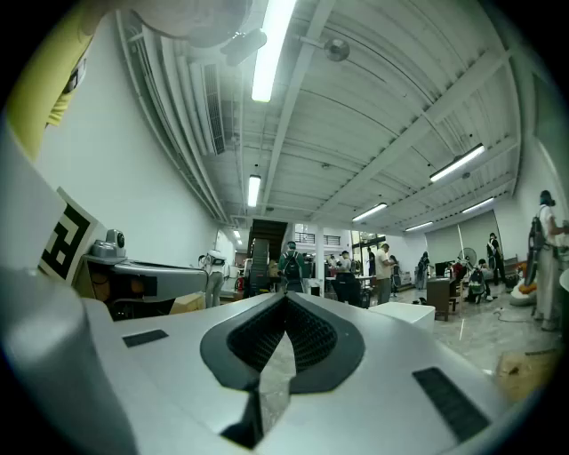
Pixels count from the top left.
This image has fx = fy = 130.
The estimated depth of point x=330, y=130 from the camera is 1.56 meters.
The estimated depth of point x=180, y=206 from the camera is 2.19 meters.
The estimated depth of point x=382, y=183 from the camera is 2.50 meters.
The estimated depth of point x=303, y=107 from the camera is 1.28 meters.
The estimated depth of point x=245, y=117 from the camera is 1.43 meters.
